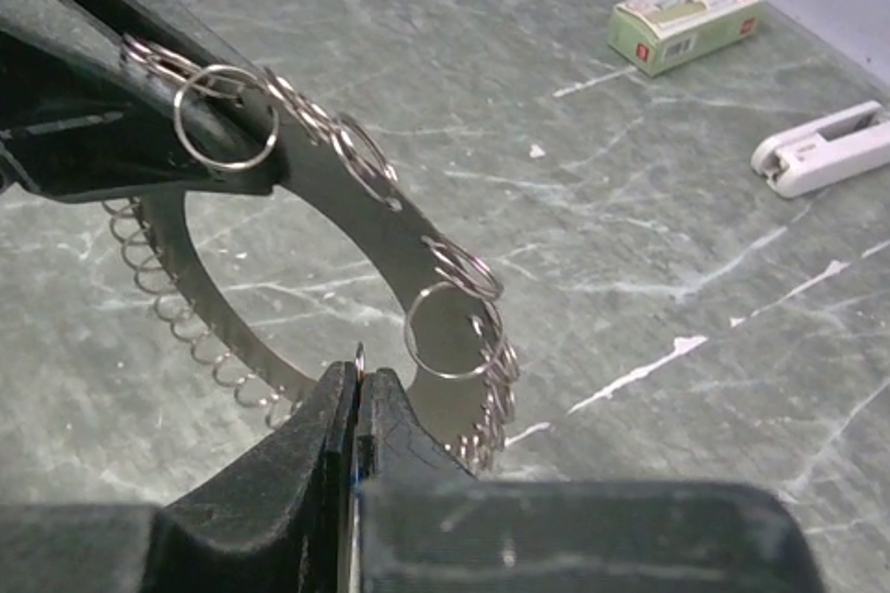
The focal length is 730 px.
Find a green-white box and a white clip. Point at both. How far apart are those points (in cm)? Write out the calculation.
Green-white box: at (685, 19), depth ≈ 55.6 cm
White clip: at (837, 147), depth ≈ 48.1 cm
Offset across the image ≈ 13.4 cm
Depth offset = 55.6 − 48.1 = 7.5 cm
Total distance = √(offset across the image² + depth offset²) = √(13.4² + 7.5²) = 15.4 cm
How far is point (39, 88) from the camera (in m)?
0.189
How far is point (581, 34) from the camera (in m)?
0.608
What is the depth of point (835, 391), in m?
0.407
